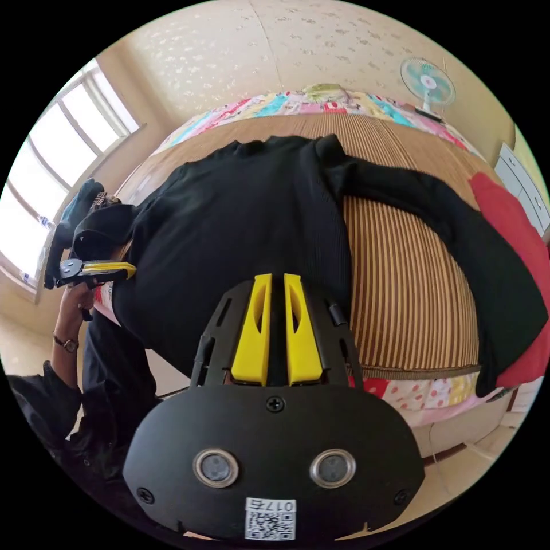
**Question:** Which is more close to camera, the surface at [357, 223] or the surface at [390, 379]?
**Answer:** Pretty sure it's the surface at [390, 379].

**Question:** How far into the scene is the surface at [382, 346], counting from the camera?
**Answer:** Roughly 15.8 centimetres.

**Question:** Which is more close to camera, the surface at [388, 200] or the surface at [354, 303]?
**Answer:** The surface at [354, 303], it seems.

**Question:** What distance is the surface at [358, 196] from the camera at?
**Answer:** 24.5 centimetres.

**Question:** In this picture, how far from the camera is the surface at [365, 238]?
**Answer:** Roughly 21.5 centimetres.

